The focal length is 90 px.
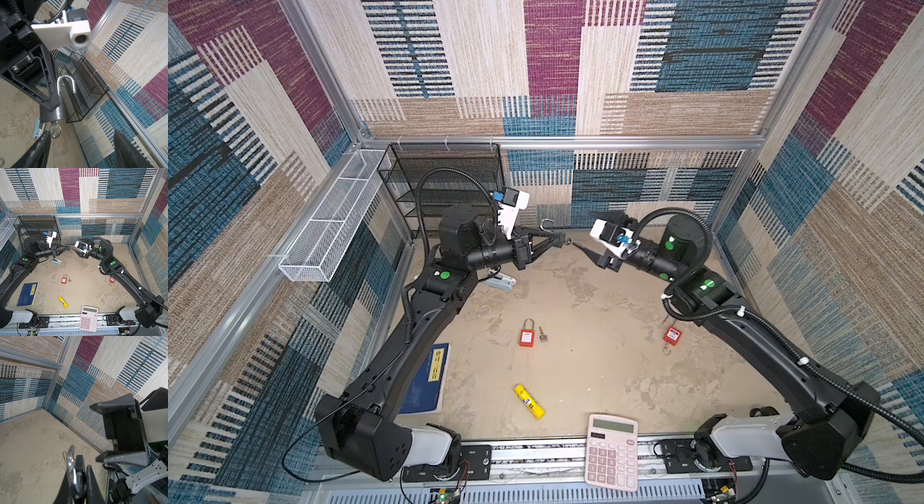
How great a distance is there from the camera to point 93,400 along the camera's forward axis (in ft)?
2.400

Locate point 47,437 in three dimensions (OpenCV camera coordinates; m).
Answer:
(-0.247, 0.109, 0.636)

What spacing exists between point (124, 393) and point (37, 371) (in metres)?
0.586

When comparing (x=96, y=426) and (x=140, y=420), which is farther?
(x=96, y=426)

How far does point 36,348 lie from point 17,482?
61.0 cm

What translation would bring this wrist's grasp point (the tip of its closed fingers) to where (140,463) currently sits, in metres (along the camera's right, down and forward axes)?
(0.086, 0.011, 0.047)

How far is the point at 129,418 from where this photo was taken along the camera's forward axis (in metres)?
0.173

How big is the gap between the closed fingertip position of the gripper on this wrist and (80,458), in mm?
11

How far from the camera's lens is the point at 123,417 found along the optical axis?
0.181 meters

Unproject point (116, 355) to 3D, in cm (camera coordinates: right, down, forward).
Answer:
(20.1, -37.6, 58.4)

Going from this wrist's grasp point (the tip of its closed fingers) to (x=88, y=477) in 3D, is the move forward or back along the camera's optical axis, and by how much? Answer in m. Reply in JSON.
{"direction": "back", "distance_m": 0.020}

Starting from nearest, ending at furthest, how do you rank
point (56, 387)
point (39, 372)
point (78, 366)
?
1. point (39, 372)
2. point (78, 366)
3. point (56, 387)

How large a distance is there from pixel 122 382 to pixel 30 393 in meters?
0.629

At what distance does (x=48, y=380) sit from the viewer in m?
0.731

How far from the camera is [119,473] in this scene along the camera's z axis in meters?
0.738

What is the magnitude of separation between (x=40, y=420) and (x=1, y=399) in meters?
0.273

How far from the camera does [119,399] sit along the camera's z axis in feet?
0.487

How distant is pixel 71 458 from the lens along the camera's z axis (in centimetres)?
8.2

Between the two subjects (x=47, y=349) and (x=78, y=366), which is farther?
(x=78, y=366)

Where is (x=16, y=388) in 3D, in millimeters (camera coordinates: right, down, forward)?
(-391, -172, 528)

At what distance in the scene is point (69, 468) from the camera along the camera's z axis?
79 mm

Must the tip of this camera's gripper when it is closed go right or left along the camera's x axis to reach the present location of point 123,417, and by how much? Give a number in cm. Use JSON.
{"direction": "right", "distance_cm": 7.9}

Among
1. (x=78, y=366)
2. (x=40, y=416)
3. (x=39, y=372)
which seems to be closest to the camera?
(x=39, y=372)

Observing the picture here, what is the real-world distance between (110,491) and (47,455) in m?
0.417

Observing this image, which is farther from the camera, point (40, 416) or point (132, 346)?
point (40, 416)

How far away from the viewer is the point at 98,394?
699 mm

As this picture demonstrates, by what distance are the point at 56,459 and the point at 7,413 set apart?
40.4 centimetres
